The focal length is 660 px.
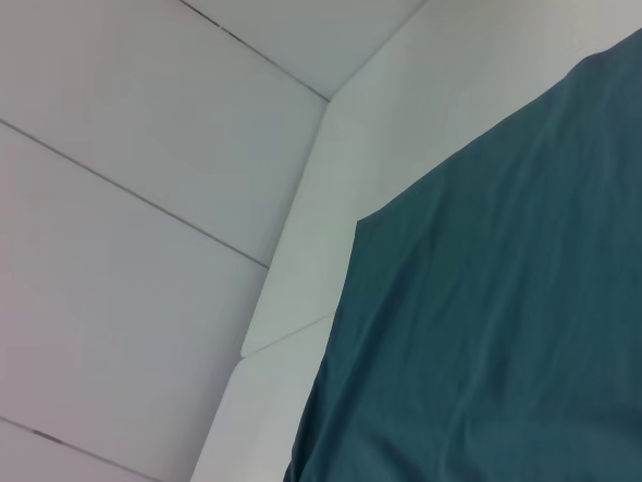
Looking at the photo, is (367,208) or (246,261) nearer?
(367,208)

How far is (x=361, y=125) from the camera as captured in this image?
109.5cm

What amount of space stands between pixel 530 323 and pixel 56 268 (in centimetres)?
74.8

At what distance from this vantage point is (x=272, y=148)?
1.233 meters

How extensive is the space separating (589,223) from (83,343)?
76.8 cm

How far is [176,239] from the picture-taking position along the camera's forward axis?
1093 millimetres

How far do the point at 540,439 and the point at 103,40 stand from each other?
37.70 inches

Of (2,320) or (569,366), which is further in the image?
(2,320)

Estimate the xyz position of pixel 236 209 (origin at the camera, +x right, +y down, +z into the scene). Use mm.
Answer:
(-148, -56, 1161)

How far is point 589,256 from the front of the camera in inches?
18.36

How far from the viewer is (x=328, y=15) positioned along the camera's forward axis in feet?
3.861

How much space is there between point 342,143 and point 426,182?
405mm

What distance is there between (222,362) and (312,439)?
439mm

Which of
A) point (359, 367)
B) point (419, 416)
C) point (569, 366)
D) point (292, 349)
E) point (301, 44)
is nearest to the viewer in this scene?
point (569, 366)

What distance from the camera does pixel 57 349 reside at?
38.33 inches

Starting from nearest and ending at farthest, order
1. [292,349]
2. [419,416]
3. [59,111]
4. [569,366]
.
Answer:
[569,366], [419,416], [292,349], [59,111]

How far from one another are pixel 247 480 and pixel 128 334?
0.341 meters

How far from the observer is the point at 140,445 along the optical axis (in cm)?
100.6

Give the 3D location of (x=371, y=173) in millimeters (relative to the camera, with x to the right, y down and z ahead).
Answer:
(72, -97, 943)

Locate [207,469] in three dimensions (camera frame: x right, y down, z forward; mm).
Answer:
(-161, 324, 936)

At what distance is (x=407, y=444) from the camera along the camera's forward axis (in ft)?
1.764

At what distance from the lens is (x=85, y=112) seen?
1.057 m

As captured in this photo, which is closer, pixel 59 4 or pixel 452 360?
pixel 452 360
